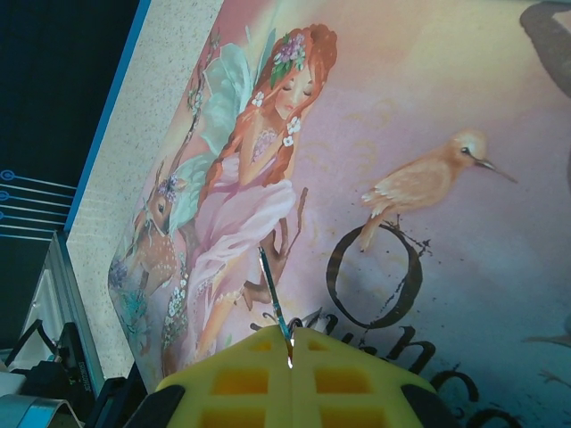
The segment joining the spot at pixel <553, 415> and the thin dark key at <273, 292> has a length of 71 mm.
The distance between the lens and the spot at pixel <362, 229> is 92 mm.
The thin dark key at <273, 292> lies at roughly 109 mm from the camera.
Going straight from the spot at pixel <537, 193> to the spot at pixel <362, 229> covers 39 mm.
